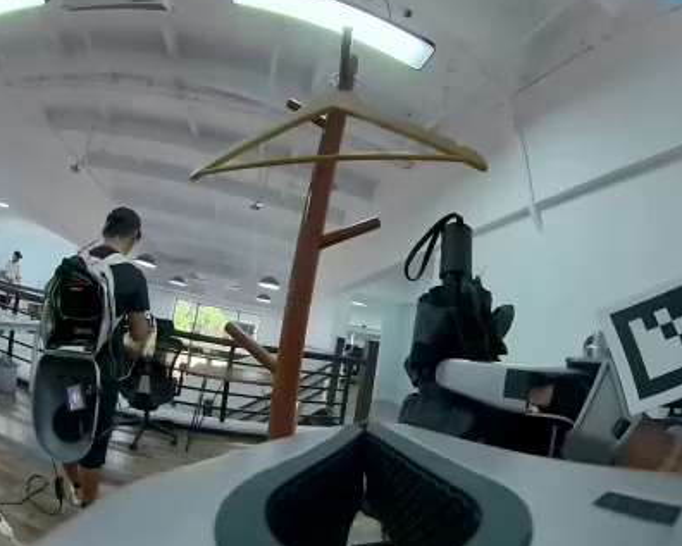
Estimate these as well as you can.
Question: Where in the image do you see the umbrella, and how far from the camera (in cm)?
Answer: x=453, y=331, 18 cm

